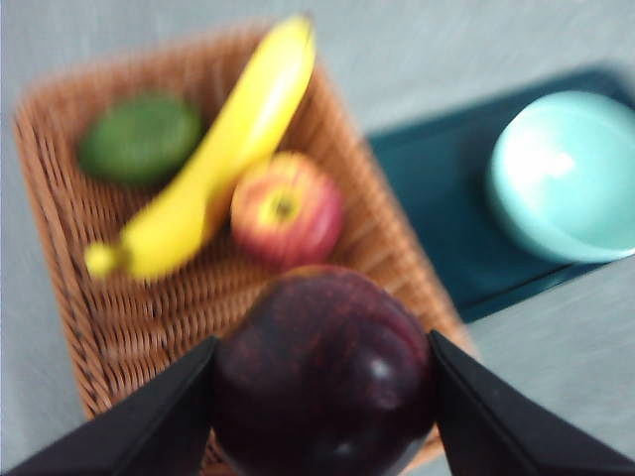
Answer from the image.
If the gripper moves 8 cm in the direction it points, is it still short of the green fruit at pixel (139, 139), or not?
Yep.
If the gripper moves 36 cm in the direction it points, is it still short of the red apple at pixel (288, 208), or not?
Nope.
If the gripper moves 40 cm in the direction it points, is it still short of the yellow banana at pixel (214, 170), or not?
Nope.
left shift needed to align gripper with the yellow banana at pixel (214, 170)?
Yep.
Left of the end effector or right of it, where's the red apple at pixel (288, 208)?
left
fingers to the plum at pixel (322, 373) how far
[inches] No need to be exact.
1
